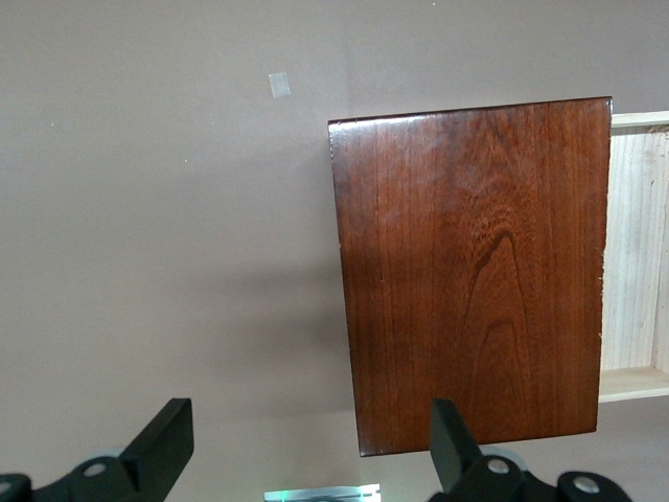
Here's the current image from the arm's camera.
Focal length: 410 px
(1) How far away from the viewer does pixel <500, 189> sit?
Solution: 37.4 cm
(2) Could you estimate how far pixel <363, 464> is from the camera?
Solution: 67.2 cm
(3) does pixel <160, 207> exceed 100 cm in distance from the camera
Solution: Nope
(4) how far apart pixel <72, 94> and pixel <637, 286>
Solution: 77.4 cm
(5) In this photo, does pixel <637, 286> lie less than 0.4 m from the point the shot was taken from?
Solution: Nope
